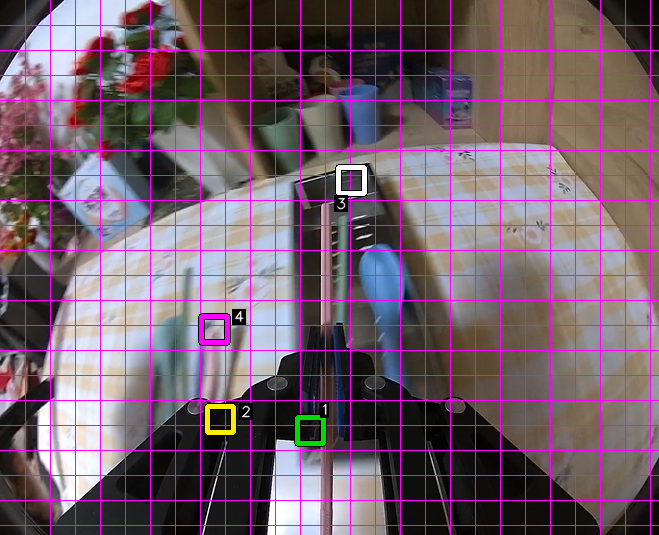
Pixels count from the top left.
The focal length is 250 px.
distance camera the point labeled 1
The point labeled 1 appears at a camera distance of 6.2 cm.
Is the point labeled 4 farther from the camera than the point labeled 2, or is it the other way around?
In this photo, of the point labeled 4 and the point labeled 2, the more distant one is the point labeled 4.
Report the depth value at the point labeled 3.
Seen from the camera, the point labeled 3 lies at a depth of 28.9 cm.
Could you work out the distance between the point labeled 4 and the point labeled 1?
The direct distance between the point labeled 4 and the point labeled 1 works out to 21.6 cm.
